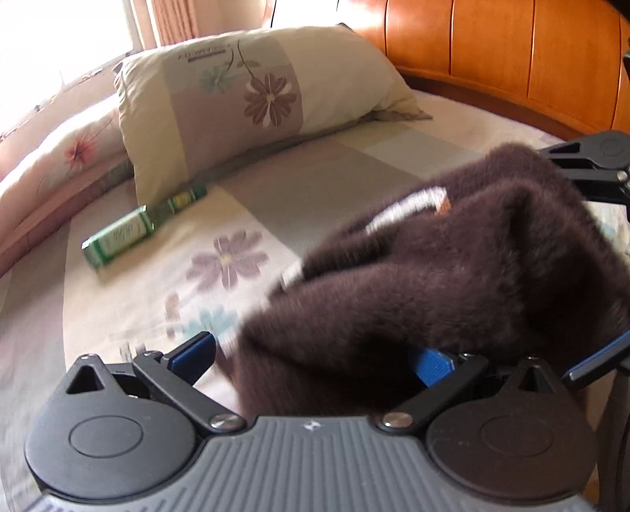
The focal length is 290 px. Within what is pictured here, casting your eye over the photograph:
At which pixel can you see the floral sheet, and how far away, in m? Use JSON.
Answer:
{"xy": [118, 307], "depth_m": 0.331}

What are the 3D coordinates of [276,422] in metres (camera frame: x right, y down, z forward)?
(-0.009, 0.038, 0.062)

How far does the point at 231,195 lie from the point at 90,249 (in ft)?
0.863

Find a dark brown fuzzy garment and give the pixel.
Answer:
[452, 283]

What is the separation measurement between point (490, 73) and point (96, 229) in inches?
43.12

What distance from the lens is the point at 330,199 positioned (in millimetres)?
417

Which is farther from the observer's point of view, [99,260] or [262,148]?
[262,148]

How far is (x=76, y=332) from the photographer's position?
1.009ft

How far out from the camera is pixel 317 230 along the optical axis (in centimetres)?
37.3

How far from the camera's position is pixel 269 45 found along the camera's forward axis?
441 millimetres

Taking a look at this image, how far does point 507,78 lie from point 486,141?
32.4 centimetres

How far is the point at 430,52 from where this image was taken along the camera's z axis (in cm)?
73.2

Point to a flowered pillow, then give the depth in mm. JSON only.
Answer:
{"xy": [256, 99], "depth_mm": 453}

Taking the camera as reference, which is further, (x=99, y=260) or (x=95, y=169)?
(x=95, y=169)

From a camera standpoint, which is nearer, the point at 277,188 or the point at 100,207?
the point at 277,188

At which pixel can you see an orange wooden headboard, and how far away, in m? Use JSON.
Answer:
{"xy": [511, 58], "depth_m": 0.518}

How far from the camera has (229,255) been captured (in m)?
0.366

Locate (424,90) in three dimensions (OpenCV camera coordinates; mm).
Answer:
(384, -602, 854)

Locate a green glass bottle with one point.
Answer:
(129, 232)

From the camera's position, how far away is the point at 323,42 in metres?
0.467

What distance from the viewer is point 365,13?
0.827 metres

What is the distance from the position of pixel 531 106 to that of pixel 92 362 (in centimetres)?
94.5
